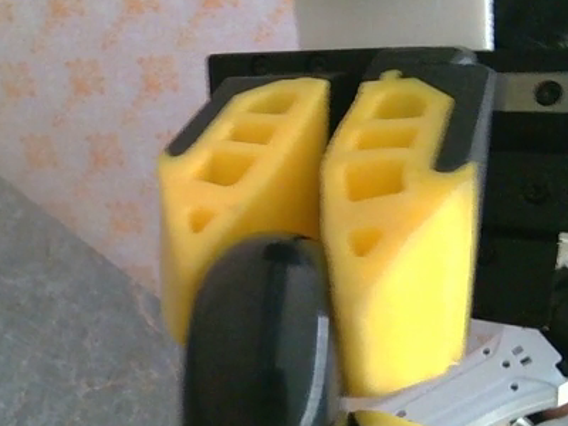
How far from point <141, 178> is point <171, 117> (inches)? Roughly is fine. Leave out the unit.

4

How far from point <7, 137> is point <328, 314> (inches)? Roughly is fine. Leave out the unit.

30

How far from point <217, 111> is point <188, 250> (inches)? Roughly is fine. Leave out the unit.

2

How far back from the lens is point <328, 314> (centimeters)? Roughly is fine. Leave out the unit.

8

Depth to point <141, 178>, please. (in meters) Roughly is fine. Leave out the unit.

0.73

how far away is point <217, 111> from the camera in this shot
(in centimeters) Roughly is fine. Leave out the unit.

12

